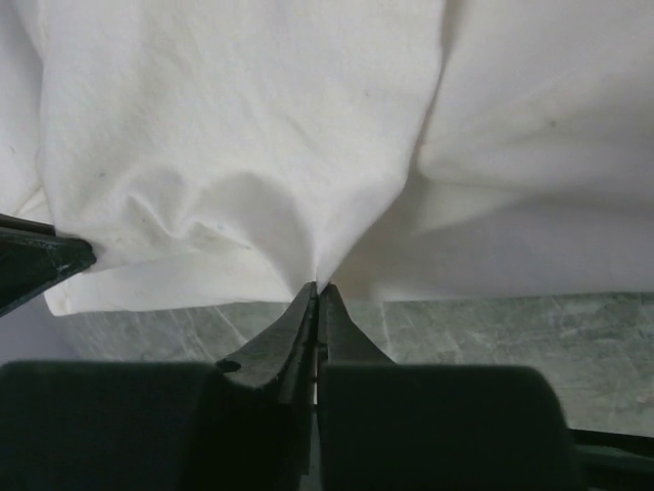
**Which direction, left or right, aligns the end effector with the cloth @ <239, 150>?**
left

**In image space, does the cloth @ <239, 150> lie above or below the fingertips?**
above

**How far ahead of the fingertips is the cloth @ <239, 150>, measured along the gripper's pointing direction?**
0.044 m

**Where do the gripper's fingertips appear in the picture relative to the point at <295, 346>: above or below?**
above

